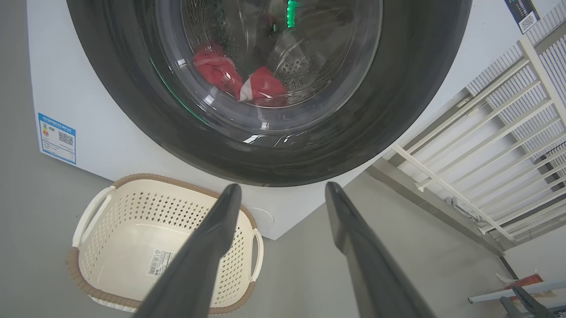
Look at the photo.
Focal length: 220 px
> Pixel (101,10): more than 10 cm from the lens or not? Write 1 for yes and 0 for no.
1
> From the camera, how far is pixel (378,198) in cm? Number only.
140.1
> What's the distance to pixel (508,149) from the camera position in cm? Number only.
146.2
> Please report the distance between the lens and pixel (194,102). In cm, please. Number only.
36.5
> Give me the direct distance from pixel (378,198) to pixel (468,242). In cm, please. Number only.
126.9
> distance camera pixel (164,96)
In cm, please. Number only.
33.6
